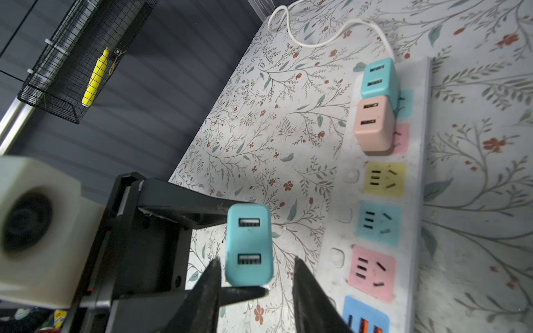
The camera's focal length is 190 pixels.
**Question:** Where should a highlight box go to cover the white power strip, right or left?
**Answer:** Right

**Question:** Would denying that the pink charger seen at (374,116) is to the right of the teal plug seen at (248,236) be a mistake?
**Answer:** Yes

**Question:** Measuring each object's horizontal distance from the right edge of the image, which is farther, the pink charger or the teal plug?
**Answer:** The teal plug

**Question:** Does a rightward nudge carry the white power strip toward the centre or away from the centre of the image?
**Answer:** Away from the centre

**Question:** If this photo were flipped upside down, would the teal plug appear above the pink charger?
**Answer:** Yes

**Question:** Turn the image a quarter turn anticlockwise: which of the pink charger or the teal plug is then nearer the left-hand edge?
**Answer:** The pink charger

